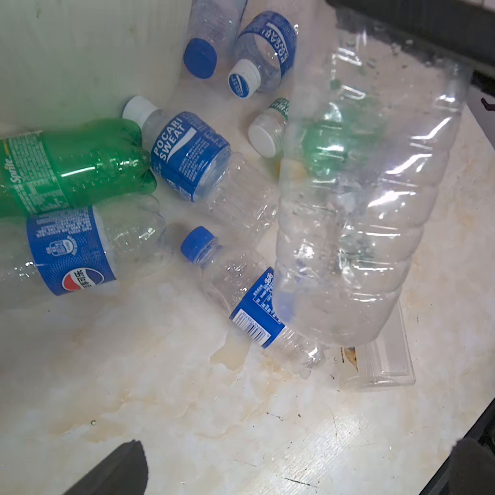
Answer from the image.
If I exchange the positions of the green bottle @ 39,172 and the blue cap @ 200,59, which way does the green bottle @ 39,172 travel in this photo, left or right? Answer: Right.
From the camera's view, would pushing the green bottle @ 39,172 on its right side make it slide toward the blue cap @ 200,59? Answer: No.
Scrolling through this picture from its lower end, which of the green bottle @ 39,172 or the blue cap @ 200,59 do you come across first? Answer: The green bottle.
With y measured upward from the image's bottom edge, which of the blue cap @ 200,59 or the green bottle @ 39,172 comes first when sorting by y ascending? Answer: The green bottle.
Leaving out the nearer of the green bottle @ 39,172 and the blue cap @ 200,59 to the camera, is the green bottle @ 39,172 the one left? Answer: No.
